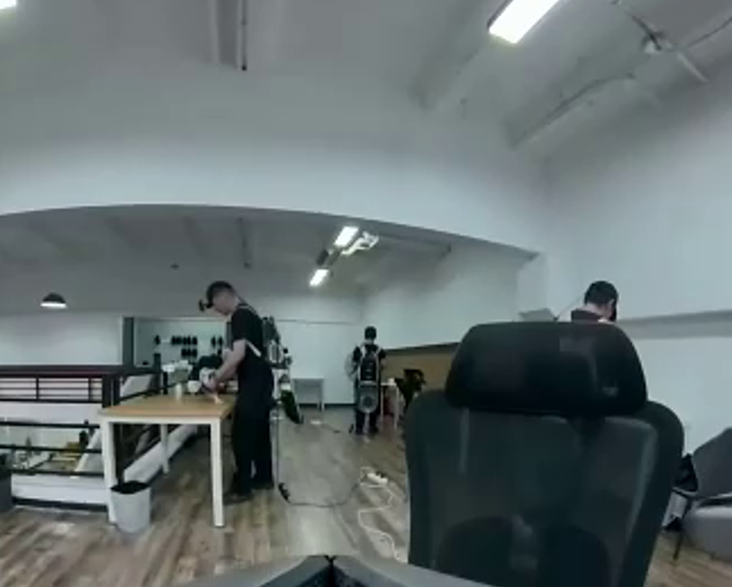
The point at (626, 372) appears at a camera distance of 0.50 m.
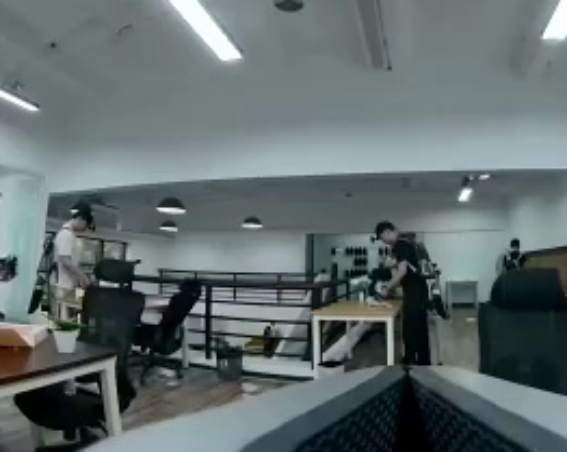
The point at (529, 72) appears at a camera distance of 2.59 m.
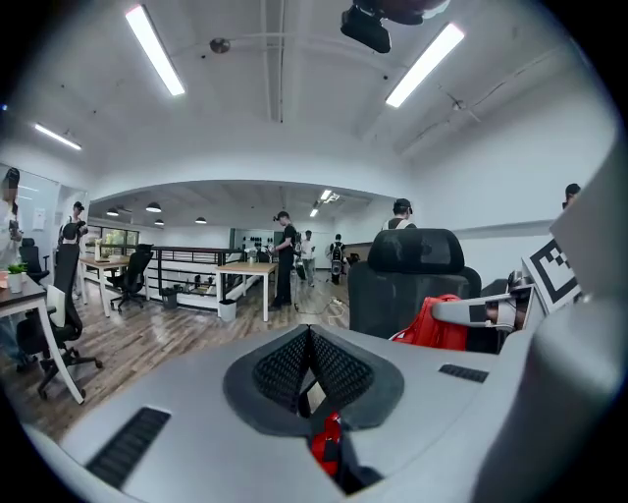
The point at (294, 121) appears at a camera distance of 2.26 m.
